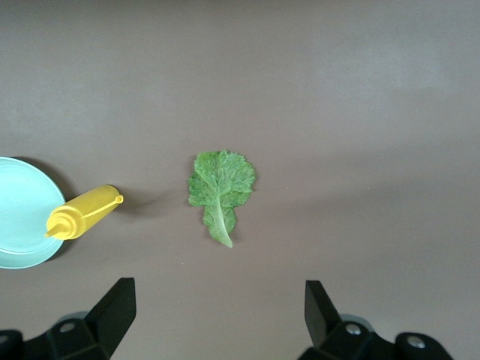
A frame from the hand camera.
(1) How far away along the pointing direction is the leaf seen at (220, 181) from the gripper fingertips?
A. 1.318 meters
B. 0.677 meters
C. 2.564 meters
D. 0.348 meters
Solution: D
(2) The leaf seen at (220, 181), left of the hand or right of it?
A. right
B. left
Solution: B
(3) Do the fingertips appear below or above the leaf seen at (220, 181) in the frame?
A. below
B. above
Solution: A
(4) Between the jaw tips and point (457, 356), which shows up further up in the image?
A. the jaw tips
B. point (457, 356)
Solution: A
